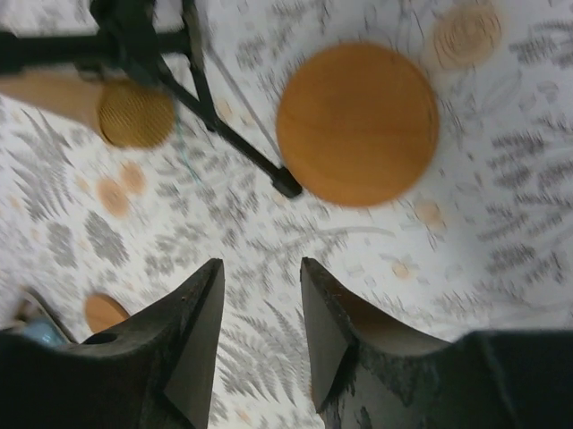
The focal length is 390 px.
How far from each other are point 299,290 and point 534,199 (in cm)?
15.6

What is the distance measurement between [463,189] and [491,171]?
0.02m

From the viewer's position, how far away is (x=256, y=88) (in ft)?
0.77

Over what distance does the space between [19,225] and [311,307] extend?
484 millimetres

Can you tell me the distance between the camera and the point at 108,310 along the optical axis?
0.42 metres

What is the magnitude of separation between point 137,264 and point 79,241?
89mm

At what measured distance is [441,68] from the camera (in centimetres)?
18.6

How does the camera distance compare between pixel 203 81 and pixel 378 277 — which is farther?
pixel 378 277

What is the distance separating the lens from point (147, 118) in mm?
243

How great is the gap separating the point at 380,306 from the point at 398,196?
0.08 meters

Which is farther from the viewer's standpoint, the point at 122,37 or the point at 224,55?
the point at 224,55

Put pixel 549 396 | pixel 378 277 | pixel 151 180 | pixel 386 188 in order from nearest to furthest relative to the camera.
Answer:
pixel 549 396, pixel 386 188, pixel 378 277, pixel 151 180

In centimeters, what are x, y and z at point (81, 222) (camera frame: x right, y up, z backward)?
(-21.4, -0.9, -39.0)

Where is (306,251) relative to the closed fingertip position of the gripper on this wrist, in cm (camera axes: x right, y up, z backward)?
(2.3, -0.5, -11.8)

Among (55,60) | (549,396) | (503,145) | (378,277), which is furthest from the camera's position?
(378,277)

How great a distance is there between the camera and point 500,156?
190mm

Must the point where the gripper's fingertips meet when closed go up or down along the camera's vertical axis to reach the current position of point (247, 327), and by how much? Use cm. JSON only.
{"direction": "down", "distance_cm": 7.7}

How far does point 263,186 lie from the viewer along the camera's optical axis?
0.26m

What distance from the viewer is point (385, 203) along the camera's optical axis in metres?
0.22

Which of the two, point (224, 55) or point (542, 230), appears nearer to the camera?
point (542, 230)

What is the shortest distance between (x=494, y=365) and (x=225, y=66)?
9.39 inches

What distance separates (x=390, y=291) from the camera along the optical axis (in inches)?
9.77

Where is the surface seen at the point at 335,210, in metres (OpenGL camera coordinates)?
(0.030, 0.002, -0.244)

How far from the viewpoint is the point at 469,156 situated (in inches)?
7.72

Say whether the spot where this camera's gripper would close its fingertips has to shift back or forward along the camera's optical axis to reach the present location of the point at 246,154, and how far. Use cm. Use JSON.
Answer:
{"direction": "forward", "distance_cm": 7.7}

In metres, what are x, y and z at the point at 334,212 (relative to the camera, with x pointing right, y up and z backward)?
(0.030, 0.001, -0.245)

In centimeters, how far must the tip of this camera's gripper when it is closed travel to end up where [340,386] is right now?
8.0
